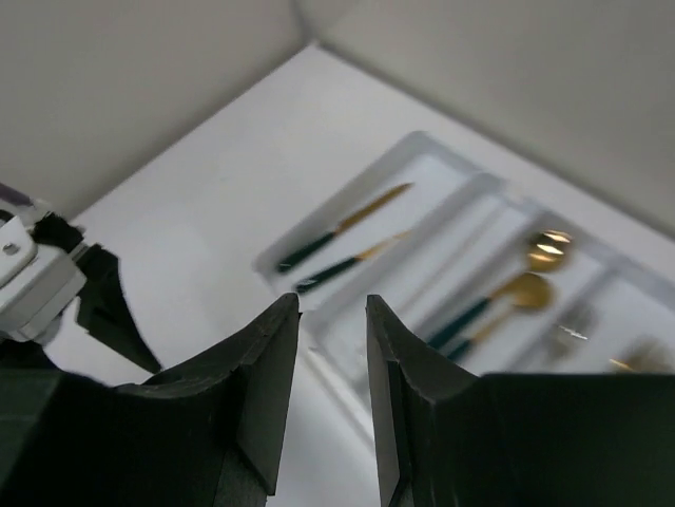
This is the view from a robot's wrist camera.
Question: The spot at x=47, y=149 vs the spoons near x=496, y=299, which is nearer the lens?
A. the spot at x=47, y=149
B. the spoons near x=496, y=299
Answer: B.

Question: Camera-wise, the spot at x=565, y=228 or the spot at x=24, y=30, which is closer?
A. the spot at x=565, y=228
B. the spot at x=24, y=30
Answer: A.

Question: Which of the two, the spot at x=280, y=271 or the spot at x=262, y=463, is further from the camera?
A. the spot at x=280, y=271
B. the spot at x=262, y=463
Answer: A.

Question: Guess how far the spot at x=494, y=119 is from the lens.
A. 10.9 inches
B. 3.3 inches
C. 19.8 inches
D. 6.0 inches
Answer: C.

